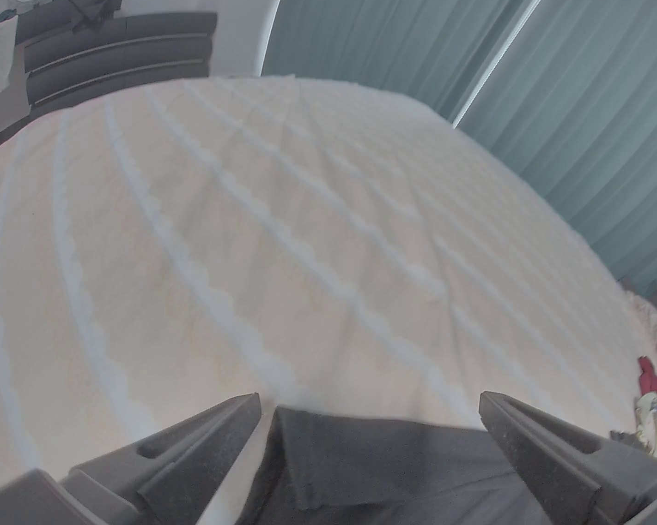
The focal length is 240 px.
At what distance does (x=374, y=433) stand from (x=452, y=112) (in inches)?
58.80

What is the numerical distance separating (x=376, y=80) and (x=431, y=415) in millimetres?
1667

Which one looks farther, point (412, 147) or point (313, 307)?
point (412, 147)

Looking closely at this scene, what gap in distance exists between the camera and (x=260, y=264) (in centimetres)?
17.9

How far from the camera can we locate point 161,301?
140mm

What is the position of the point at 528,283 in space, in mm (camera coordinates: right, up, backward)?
(301, -28, -288)

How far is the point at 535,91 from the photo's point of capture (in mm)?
771

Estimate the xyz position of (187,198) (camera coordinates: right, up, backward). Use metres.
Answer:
(-0.126, 0.058, -0.200)

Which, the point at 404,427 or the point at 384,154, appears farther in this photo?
the point at 384,154

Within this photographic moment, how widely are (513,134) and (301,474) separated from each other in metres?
1.502

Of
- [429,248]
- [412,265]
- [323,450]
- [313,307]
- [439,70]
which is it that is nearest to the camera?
[323,450]

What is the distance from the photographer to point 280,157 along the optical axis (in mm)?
281

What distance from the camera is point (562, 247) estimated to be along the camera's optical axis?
487mm

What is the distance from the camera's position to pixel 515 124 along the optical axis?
2.999 ft

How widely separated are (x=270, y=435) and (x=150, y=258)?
0.464 feet

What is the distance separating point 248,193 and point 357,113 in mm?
419

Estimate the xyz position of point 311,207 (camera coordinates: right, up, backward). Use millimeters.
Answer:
(-18, 54, -237)

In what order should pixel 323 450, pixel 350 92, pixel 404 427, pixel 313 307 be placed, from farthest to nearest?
pixel 350 92 > pixel 313 307 > pixel 404 427 > pixel 323 450

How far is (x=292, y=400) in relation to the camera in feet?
0.411

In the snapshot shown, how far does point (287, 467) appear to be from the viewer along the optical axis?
96 mm

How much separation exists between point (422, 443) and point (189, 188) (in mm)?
269

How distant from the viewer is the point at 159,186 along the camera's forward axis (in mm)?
200

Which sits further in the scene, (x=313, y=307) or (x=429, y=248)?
(x=429, y=248)
